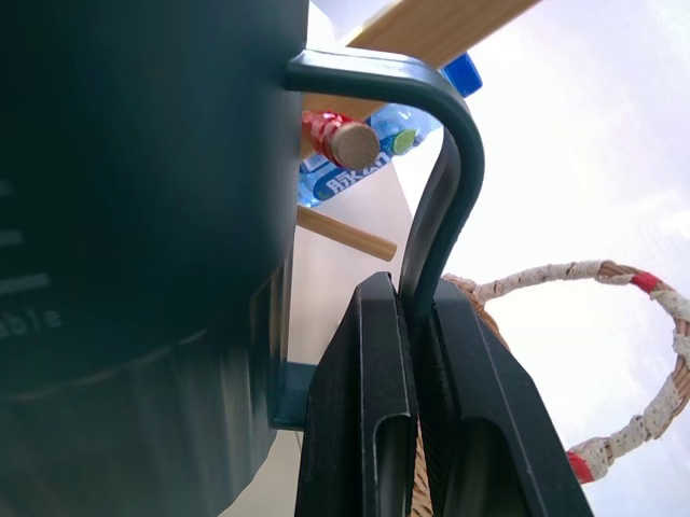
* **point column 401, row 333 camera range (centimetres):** 7.0
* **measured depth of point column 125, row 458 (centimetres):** 7.6
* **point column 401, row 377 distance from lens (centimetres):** 6.2
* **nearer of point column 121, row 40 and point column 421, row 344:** point column 121, row 40
